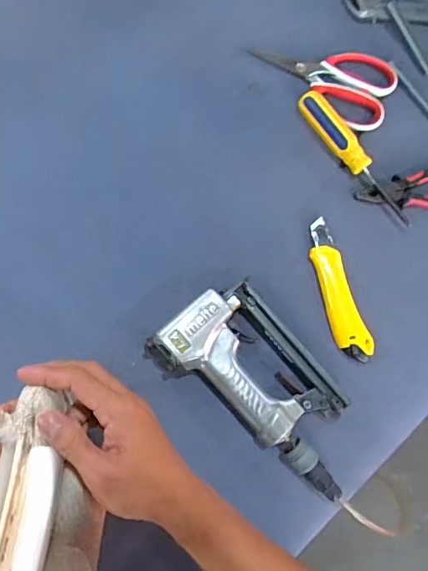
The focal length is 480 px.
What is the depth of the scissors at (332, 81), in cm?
59.8
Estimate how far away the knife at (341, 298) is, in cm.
55.1
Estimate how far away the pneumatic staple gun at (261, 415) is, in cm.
51.4
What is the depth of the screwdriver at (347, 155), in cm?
56.8
